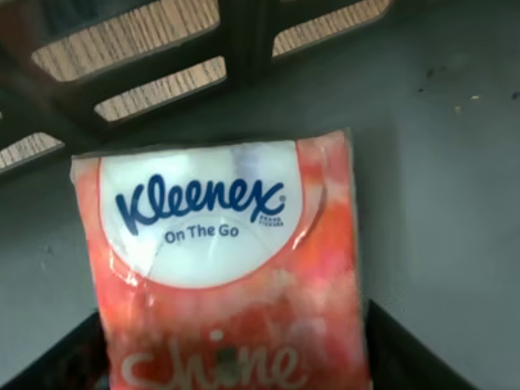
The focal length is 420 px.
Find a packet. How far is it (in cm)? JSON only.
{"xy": [220, 223], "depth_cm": 7.2}
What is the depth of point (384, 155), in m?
0.107
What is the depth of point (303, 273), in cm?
7.3
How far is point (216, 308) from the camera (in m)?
0.072
